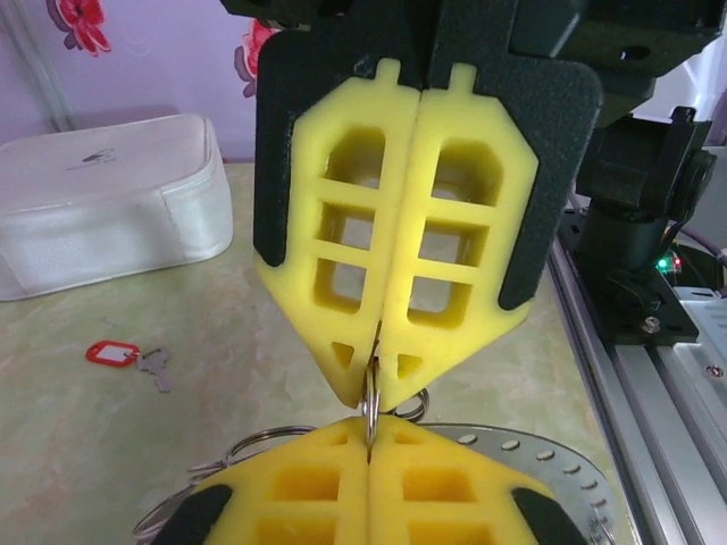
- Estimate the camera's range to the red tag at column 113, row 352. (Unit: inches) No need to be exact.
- Looks like 15 in.
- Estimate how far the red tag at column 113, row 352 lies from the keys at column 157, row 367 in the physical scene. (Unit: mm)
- About 49 mm, straight-line.
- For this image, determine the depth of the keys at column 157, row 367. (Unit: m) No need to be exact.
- That's 0.36 m.
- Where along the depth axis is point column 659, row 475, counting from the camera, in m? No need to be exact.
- I'd say 0.27 m.
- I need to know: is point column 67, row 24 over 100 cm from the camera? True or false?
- false
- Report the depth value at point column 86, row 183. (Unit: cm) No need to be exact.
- 44 cm, roughly.
